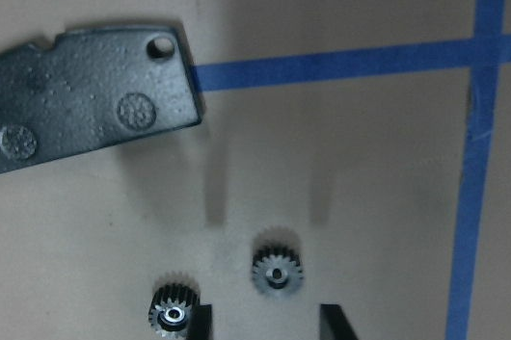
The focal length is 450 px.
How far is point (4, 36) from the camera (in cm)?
15.8
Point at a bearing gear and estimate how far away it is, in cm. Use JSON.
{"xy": [174, 301], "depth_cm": 19.2}
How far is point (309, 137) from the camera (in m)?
0.171
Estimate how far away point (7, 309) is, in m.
0.202
